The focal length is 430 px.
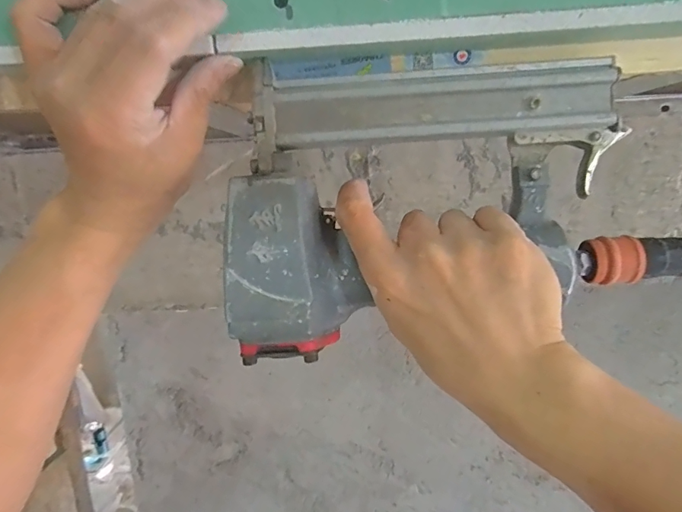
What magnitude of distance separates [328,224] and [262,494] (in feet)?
2.26

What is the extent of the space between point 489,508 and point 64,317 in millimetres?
765

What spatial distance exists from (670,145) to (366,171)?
35.8 centimetres

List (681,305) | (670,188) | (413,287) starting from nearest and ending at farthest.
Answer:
(413,287) → (670,188) → (681,305)

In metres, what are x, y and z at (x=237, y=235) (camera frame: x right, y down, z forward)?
(-0.057, -0.011, 0.238)

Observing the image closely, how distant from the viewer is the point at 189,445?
0.76 meters

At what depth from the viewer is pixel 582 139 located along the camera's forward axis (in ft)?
0.78

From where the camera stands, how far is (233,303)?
240 mm

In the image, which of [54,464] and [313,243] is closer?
[313,243]

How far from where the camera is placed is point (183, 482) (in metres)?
0.77

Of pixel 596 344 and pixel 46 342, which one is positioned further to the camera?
pixel 596 344

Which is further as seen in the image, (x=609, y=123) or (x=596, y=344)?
(x=596, y=344)

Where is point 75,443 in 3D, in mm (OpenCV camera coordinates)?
(-1239, 877, 2044)

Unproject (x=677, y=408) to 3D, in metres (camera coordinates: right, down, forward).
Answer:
(0.539, 0.243, 0.672)

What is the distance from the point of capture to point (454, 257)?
0.697 feet

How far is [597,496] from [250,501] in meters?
0.73

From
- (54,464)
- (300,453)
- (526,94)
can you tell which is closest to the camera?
(526,94)

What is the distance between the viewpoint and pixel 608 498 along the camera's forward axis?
0.18 meters

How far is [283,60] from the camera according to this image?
10.31 inches

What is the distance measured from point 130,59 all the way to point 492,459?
30.12 inches

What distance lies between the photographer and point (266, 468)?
0.76 metres

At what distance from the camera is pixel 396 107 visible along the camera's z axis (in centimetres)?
25.0

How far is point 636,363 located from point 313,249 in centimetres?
66.6
